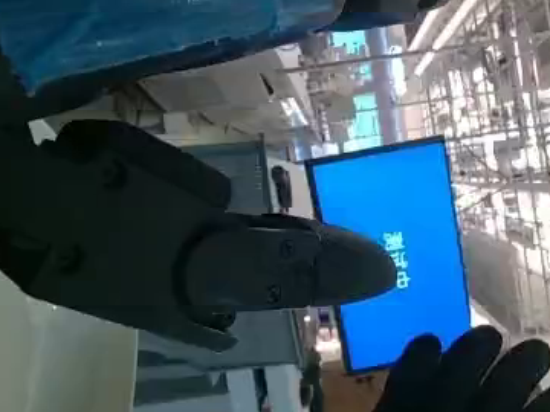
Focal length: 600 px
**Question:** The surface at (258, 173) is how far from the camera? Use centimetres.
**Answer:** Looking through the camera, the surface at (258, 173) is about 121.7 centimetres away.

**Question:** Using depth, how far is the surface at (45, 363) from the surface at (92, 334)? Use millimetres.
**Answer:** The real-world distance between the surface at (45, 363) and the surface at (92, 334) is approximately 35 millimetres.

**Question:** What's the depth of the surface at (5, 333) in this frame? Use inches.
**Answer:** The surface at (5, 333) lies at roughly 14.8 inches from the camera.

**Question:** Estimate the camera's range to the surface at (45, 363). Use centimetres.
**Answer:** Relative to the camera, the surface at (45, 363) sits at a depth of 41.6 centimetres.

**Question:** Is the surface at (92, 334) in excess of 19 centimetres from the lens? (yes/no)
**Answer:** Yes.

